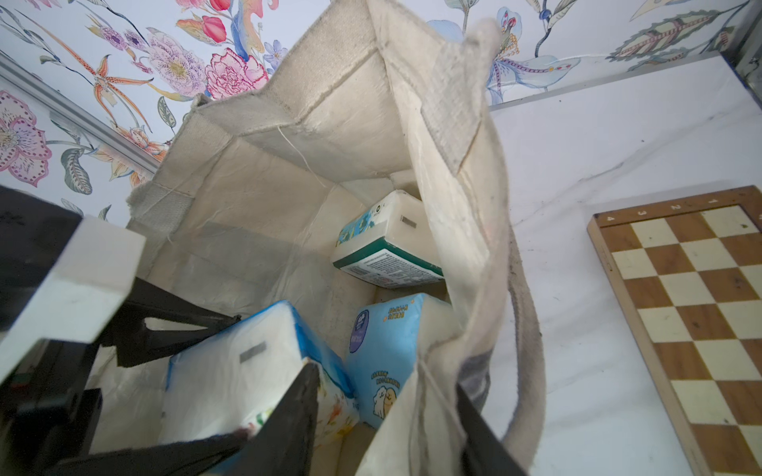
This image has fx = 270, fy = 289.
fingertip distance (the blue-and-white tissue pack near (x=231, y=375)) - 11.9 centimeters.
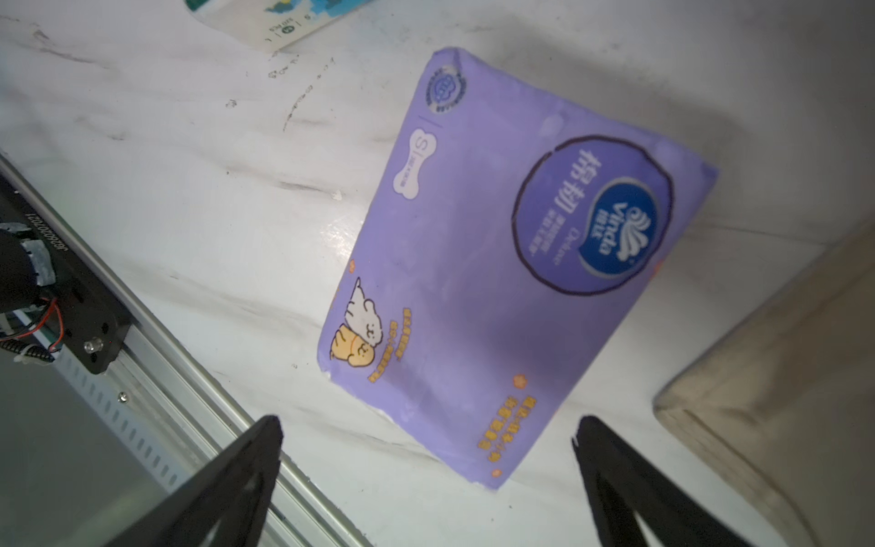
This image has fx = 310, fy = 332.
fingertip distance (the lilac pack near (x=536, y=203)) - 7.6 centimeters.
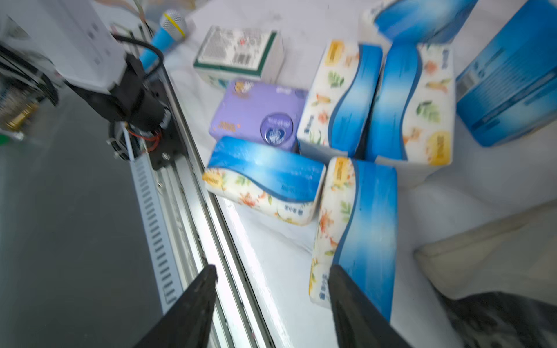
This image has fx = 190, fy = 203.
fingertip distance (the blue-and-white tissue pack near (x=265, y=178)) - 12.8 centimeters.
